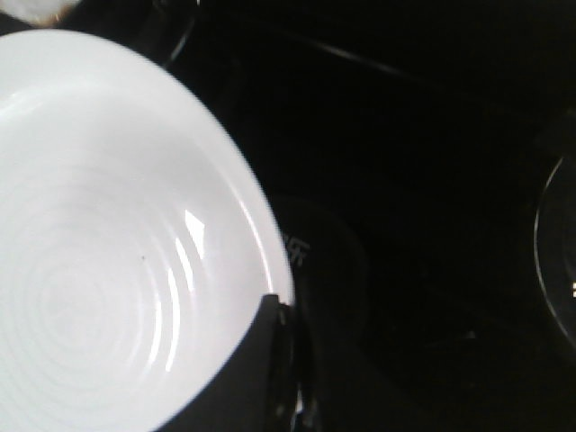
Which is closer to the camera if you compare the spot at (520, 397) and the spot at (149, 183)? the spot at (149, 183)
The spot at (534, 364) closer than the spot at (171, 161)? nope
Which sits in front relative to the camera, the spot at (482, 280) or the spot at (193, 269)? the spot at (193, 269)
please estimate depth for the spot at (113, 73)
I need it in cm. 13.6 cm
